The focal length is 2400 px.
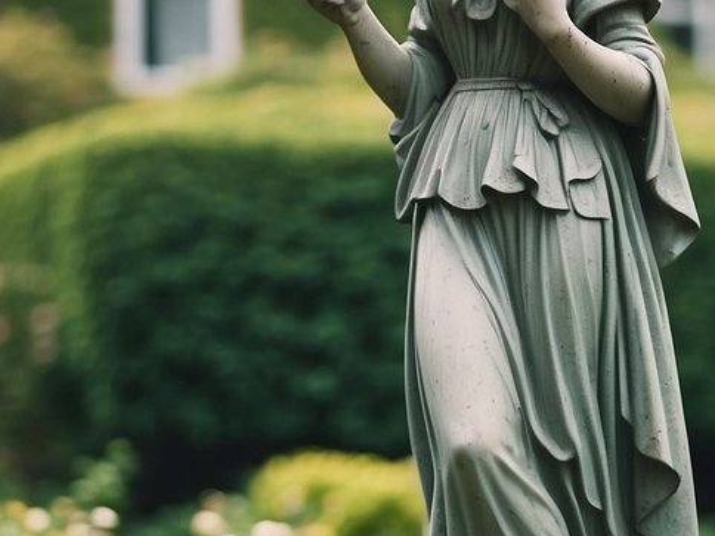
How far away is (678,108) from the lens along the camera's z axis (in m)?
19.3

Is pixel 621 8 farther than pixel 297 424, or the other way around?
pixel 297 424

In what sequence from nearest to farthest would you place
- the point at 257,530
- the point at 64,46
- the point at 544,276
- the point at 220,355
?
the point at 544,276, the point at 257,530, the point at 220,355, the point at 64,46

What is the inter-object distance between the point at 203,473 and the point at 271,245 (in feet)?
7.60

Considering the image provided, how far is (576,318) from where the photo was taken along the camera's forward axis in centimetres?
580

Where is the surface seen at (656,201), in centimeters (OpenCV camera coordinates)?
(75, -17, 600)

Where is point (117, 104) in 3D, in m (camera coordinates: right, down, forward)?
(-2.32, -1.59, 23.29)

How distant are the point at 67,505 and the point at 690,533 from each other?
5.93m

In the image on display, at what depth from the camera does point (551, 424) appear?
5.78 metres

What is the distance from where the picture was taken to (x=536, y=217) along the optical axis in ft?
19.2

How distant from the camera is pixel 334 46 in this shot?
22141 mm

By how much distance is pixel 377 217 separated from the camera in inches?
624

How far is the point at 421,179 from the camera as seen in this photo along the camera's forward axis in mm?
5978

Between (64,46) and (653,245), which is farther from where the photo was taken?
(64,46)

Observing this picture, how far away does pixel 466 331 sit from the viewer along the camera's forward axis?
18.8 ft

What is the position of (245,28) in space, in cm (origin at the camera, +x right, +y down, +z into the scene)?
(-110, -237, 2382)

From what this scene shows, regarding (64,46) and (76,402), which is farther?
(64,46)

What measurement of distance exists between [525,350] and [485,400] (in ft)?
0.78

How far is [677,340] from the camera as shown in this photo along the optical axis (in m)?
16.1

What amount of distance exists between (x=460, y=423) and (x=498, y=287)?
395 mm

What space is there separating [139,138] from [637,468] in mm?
10300

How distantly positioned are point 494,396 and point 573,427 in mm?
227

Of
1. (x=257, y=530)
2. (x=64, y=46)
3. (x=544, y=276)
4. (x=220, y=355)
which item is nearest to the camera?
(x=544, y=276)
